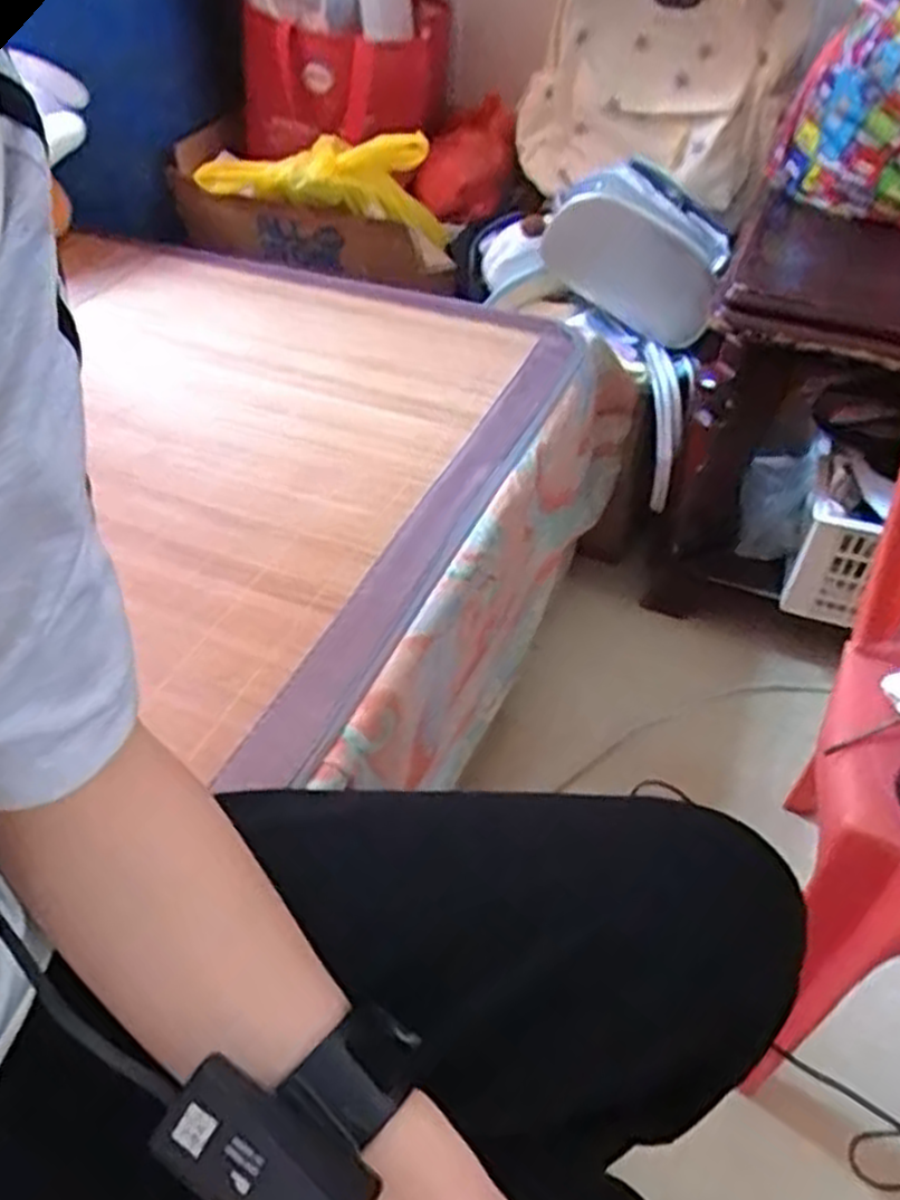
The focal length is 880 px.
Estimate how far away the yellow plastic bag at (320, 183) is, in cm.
104.8
